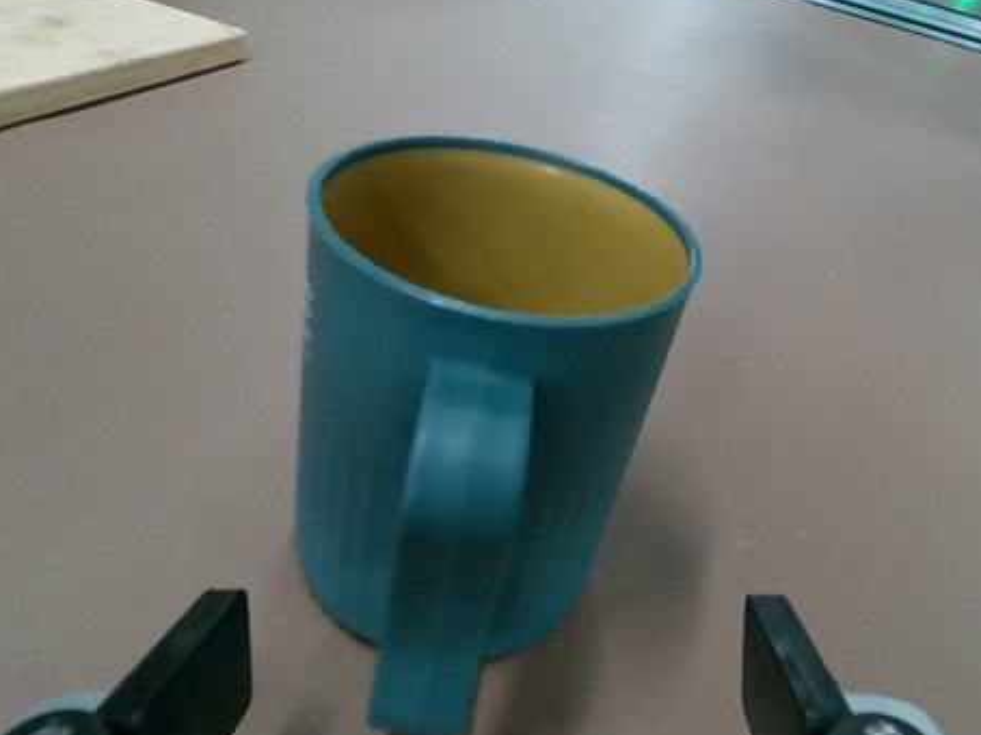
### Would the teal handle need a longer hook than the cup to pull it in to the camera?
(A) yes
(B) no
(B) no

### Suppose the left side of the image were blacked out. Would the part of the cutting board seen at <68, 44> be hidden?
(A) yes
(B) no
(A) yes

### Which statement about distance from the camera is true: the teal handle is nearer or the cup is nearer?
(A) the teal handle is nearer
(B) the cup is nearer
(A) the teal handle is nearer

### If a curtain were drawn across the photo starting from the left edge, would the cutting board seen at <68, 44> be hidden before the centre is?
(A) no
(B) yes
(B) yes

